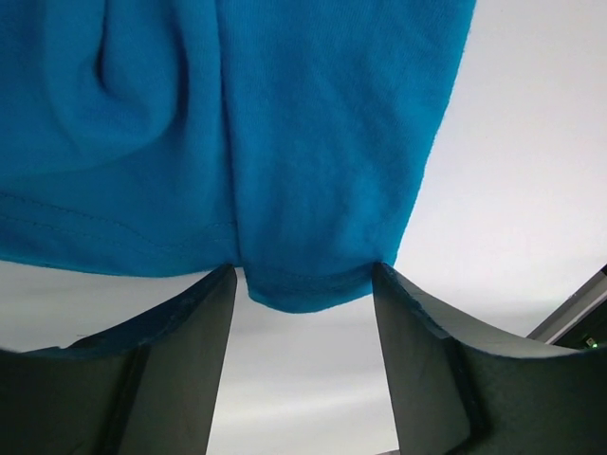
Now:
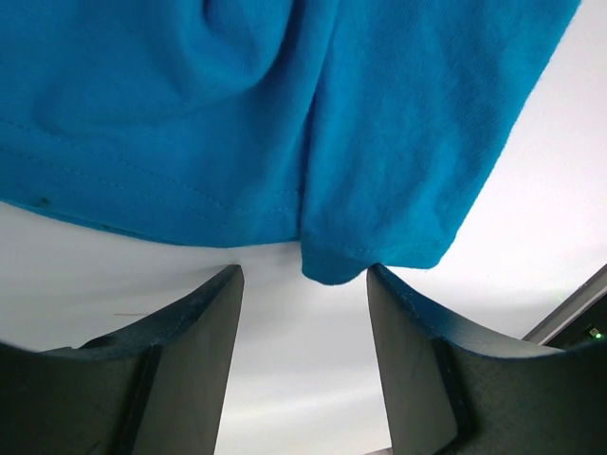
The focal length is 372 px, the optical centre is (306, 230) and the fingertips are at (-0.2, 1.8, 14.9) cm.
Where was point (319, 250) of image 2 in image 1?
[259, 277]
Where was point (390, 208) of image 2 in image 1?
[318, 239]
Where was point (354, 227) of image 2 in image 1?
[288, 256]
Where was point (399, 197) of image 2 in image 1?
[326, 229]
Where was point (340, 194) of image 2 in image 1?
[270, 226]
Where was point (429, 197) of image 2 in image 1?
[355, 228]
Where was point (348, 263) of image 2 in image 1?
[288, 291]
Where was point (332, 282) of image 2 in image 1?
[279, 306]
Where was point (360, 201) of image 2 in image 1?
[290, 233]
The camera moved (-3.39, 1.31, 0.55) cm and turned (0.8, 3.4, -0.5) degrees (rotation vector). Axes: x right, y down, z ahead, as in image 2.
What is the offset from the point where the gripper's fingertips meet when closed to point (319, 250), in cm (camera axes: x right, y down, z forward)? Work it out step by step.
Match in image 1: (259, 277)
Lens distortion: small
Corrected for the turn = (259, 277) rotated by (-0.8, -3.4, 0.5) degrees = (236, 282)
Disparity in x = 236 - 319 = -83 px
Pixels from centre = 236 - 306 = -70 px
Depth = (focal length · move right - pixels from centre · move ahead) / disparity = (372 · (-3.39) - (-70) · 0.55) / (-83) = (-1261.08 - (-38.5)) / (-83) = -1222.58 / (-83) = 14.7 cm
Right of the camera = (x - centre x) · depth / focal length = (319 - 306) · 14.7 / 372 = 0.5 cm
Down from the camera = (y - centre y) · depth / focal length = (250 - 230) · 14.7 / 372 = 0.8 cm
Offset = (right, down, depth) - fingertips = (0.5, 0.8, 14.7) - (-0.2, 1.8, 14.9) = (0.7, -1.0, -0.2) cm
Is that point where the fingertips would close? maybe
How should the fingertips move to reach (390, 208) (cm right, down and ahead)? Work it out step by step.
Match in image 1: (318, 239)
Lens distortion: small
Corrected for the turn = (318, 239) rotated by (-0.8, -3.4, 0.5) degrees = (296, 244)
Disparity in x = 296 - 390 = -94 px
Pixels from centre = 296 - 306 = -10 px
Depth = (focal length · move right - pixels from centre · move ahead) / disparity = (372 · (-3.39) - (-10) · 0.55) / (-94) = (-1261.08 - (-5.5)) / (-94) = -1255.58 / (-94) = 13.4 cm
Right of the camera = (x - centre x) · depth / focal length = (390 - 306) · 13.4 / 372 = 3.0 cm
Down from the camera = (y - centre y) · depth / focal length = (208 - 230) · 13.4 / 372 = -0.8 cm
Offset = (right, down, depth) - fingertips = (3.0, -0.8, 13.4) - (-0.2, 1.8, 14.9) = (3.2, -2.6, -1.5) cm
Is that point where the fingertips would close? no
